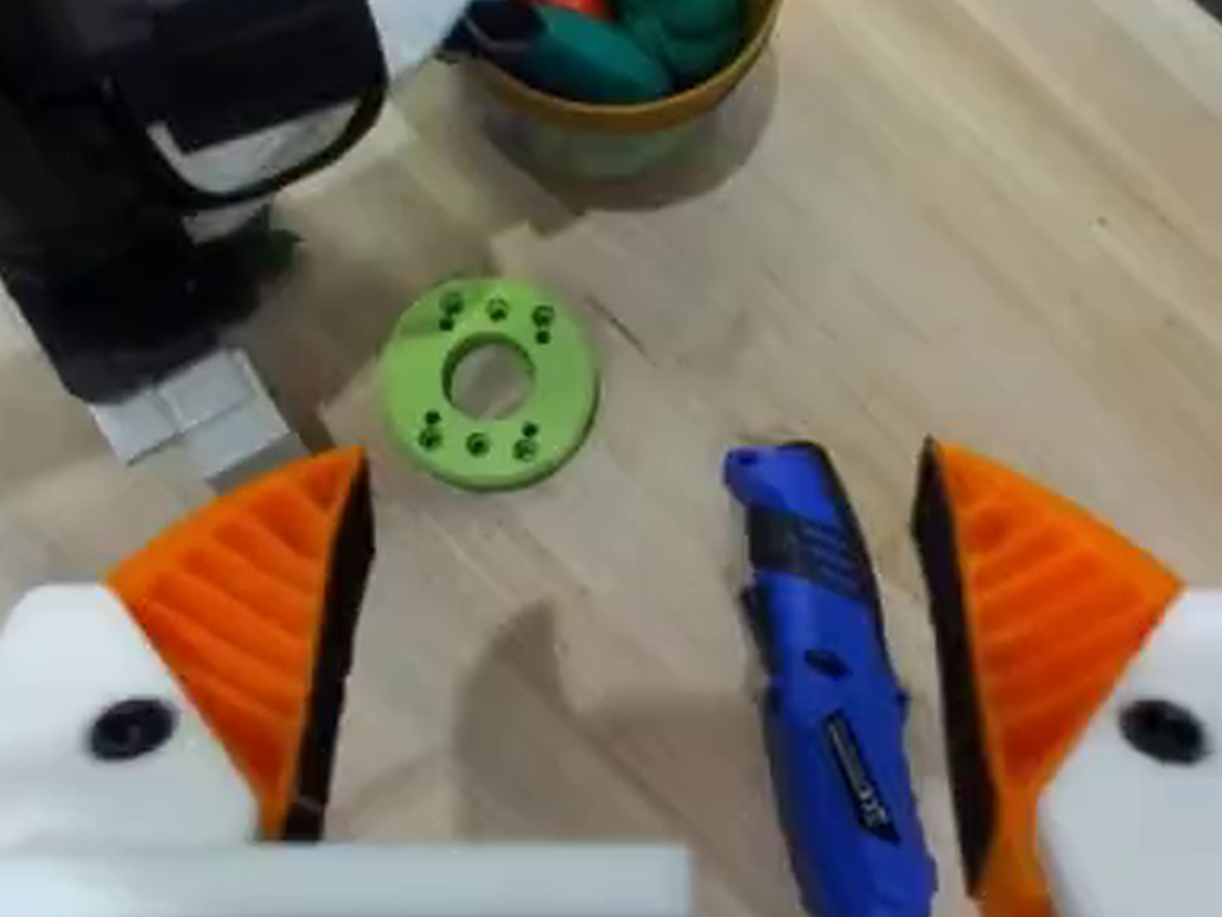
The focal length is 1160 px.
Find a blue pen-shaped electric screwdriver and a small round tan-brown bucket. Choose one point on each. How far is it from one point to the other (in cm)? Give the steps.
Blue pen-shaped electric screwdriver: pixel (838, 695), depth ≈ 43.7 cm
Small round tan-brown bucket: pixel (685, 106), depth ≈ 43.2 cm
Difference across the image ≈ 22.7 cm
Depth difference = 43.7 - 43.2 = 0.5 cm
Distance = √(difference across the image² + depth difference²) = √(22.7² + 0.5²) = 22.7 cm
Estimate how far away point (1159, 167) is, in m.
0.542
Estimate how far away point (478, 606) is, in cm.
47.8
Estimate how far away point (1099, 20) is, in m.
0.556
